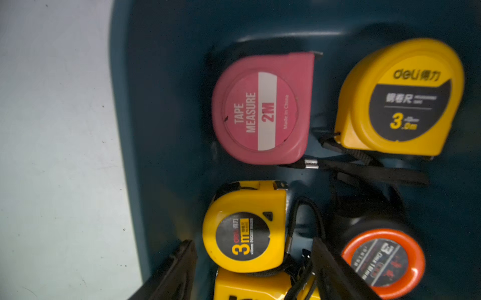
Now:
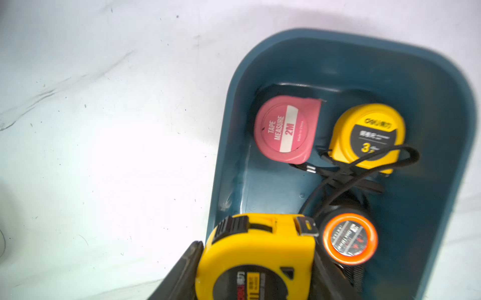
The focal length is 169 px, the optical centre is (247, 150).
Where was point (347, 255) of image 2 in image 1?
[377, 286]
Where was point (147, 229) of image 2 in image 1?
[112, 271]
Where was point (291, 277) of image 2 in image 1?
moved
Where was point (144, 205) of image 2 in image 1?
[99, 244]
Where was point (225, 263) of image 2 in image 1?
moved
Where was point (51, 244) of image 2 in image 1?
out of view
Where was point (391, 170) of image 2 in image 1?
[439, 150]
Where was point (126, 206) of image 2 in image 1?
[77, 249]
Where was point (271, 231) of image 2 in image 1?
moved
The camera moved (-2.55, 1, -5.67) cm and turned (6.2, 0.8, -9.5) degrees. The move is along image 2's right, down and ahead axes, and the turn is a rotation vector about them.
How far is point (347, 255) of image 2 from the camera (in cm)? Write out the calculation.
In image 1: (377, 286)
Lens distortion: small, but non-square pixels can throw off triangulation
Depth ≈ 14.7 cm
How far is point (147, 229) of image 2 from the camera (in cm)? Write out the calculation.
In image 1: (112, 271)
Lens distortion: small, but non-square pixels can throw off triangulation
Depth ≈ 19.8 cm
